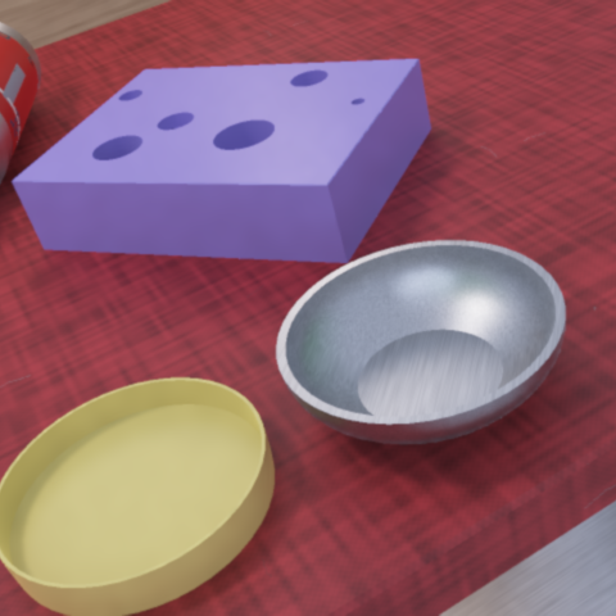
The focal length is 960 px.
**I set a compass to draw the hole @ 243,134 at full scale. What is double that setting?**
0.031 m

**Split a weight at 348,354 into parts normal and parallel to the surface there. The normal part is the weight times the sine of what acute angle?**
58 deg

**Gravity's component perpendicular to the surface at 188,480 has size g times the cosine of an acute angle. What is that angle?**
0 deg

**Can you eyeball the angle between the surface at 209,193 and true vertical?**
0 deg

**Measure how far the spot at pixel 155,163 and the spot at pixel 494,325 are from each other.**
0.195 m

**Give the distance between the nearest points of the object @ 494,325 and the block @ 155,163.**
0.045 m

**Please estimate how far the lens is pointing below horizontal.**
34 deg

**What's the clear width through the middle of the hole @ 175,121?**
0.020 m

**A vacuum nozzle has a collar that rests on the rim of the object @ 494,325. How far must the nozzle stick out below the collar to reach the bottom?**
0.026 m

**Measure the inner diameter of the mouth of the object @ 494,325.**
0.098 m

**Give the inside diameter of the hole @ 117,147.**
0.026 m

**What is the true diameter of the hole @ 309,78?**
0.021 m

